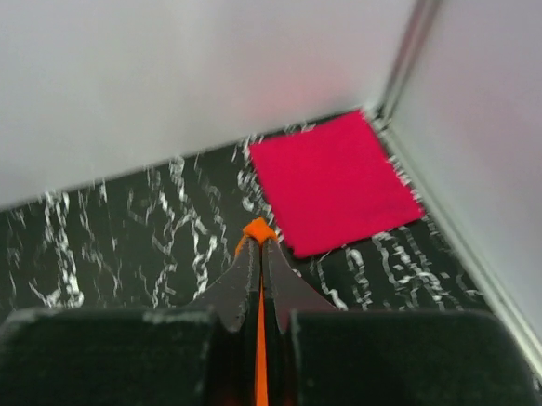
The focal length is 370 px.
how far apart the crimson-pink t-shirt at pixel <330, 184> and the spot at <515, 233>
Answer:
10.9 inches.
Which has the larger depth value, the spot at <65, 186> or the spot at <515, 233>?
Answer:
The spot at <65, 186>.
Is the spot at <214, 220> nearer than 50 inches to the camera or not?
Answer:
Yes.
Is the spot at <454, 38> farther from the camera than the spot at <142, 191>?
Answer:
No.
how far away is the crimson-pink t-shirt at pixel <330, 184> from the camera in this shot
Answer:
24.1 inches.
